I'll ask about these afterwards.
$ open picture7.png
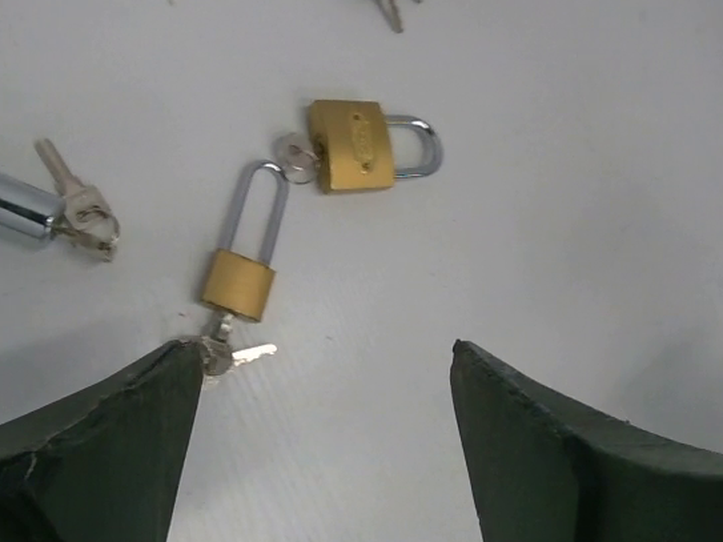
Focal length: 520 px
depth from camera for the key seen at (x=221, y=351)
That's 0.236 m.

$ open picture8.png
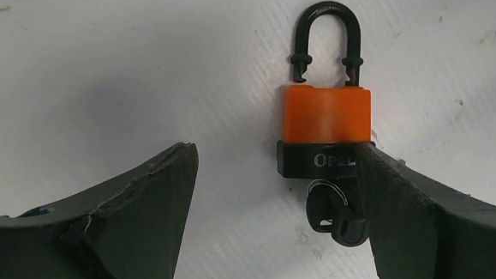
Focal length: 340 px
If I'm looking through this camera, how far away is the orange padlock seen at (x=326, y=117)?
0.153 m.

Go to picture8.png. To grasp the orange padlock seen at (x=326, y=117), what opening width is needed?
I'd say 0.040 m.

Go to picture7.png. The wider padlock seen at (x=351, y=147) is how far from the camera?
0.268 m from the camera.

